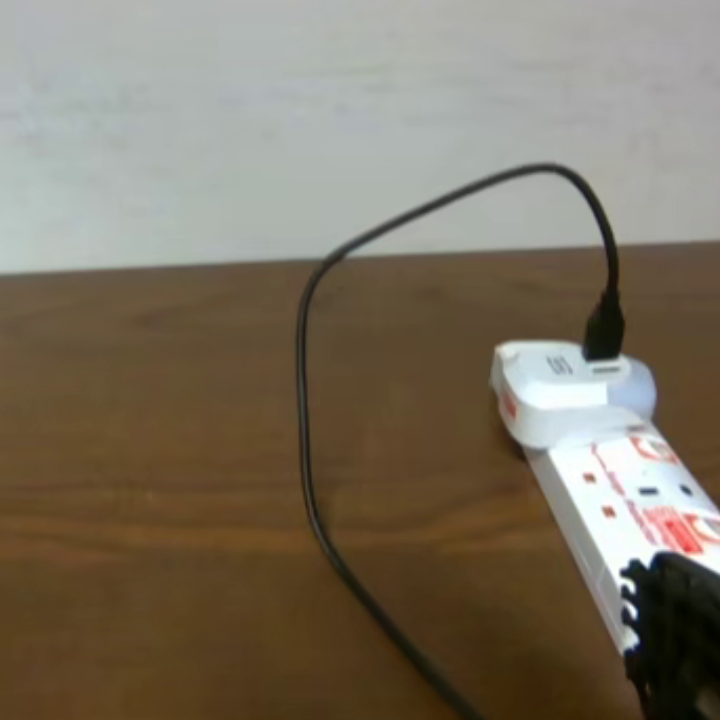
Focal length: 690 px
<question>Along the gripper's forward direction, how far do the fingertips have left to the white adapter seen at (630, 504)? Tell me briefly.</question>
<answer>7.1 inches from the fingertips.</answer>
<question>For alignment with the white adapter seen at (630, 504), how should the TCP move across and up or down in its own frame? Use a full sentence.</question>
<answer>The gripper should go 6.1 inches to the right and 4.2 inches down.</answer>
